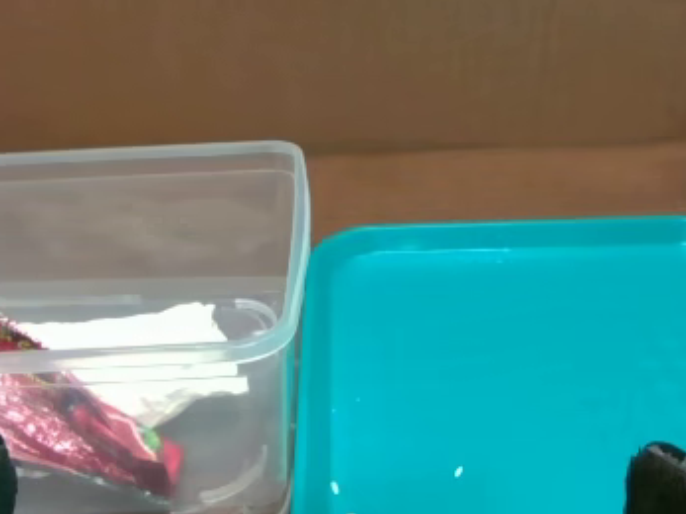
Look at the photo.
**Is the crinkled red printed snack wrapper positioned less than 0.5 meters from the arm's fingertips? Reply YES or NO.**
YES

